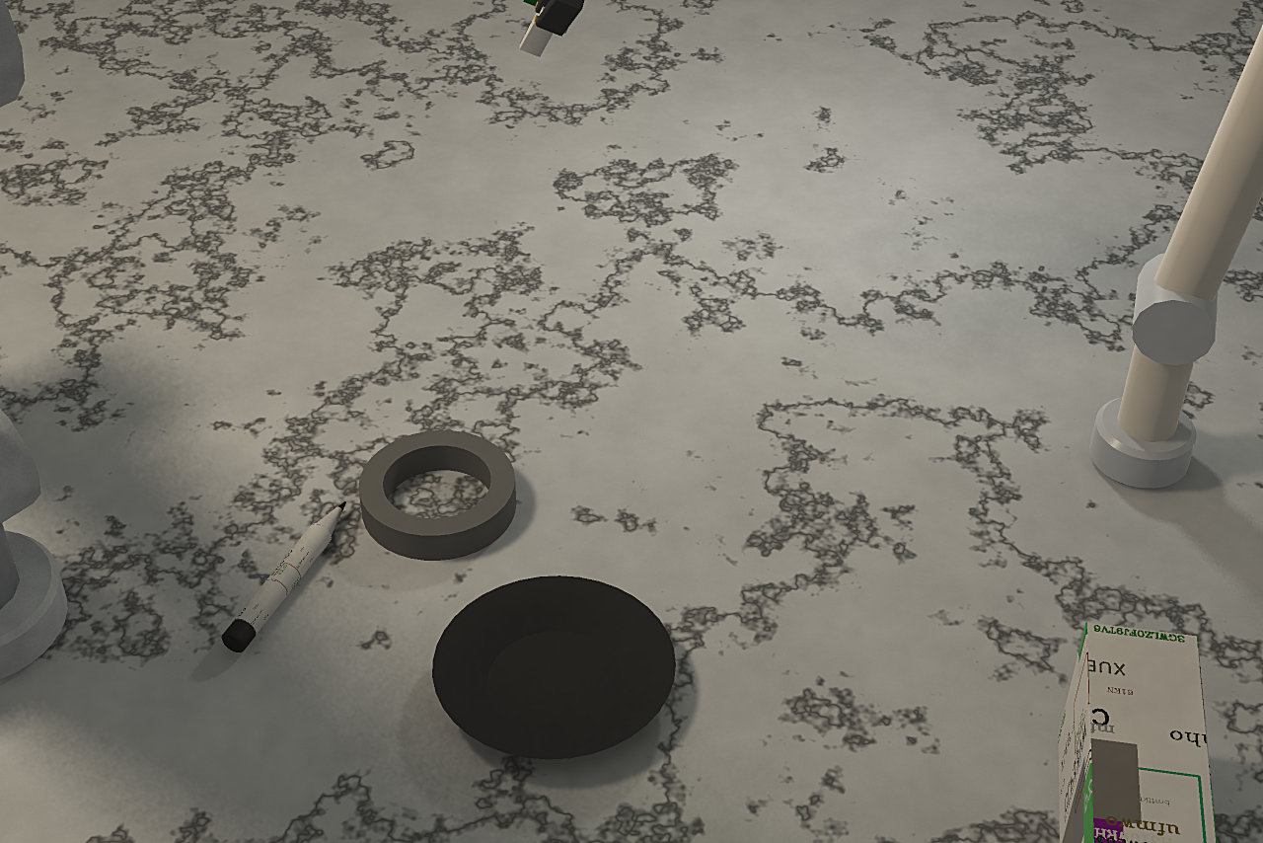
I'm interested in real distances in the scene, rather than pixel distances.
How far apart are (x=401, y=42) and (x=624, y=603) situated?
2.677 ft

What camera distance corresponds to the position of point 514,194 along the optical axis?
1.582 meters

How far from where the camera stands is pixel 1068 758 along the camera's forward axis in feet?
3.494

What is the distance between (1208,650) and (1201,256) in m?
0.258

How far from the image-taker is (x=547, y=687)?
1146mm

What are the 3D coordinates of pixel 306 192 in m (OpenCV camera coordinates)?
(-0.287, -0.201, 1.584)

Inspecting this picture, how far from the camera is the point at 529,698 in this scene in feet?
3.737

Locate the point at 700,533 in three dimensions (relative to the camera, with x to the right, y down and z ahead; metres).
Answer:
(0.048, 0.079, 1.259)

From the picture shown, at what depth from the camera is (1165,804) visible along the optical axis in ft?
3.133

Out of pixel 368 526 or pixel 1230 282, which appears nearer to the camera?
pixel 368 526

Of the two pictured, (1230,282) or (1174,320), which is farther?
(1230,282)

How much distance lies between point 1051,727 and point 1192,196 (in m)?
0.355

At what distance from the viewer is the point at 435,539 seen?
1224 mm

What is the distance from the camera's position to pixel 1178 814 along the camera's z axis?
950mm

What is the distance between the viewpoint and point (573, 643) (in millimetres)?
1175

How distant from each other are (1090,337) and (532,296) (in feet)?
1.476

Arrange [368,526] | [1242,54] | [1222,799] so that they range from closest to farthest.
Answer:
[1222,799] < [368,526] < [1242,54]
